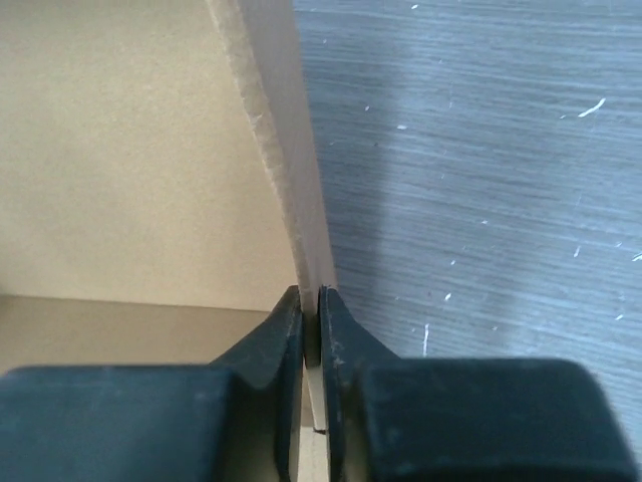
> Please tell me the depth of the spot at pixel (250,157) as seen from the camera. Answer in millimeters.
159mm
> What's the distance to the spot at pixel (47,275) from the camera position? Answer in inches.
9.1in
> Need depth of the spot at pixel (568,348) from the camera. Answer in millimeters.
184mm
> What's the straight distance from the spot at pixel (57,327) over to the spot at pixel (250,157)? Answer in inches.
6.7in
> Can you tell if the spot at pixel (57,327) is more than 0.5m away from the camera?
no
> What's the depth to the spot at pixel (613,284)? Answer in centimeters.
18.0cm
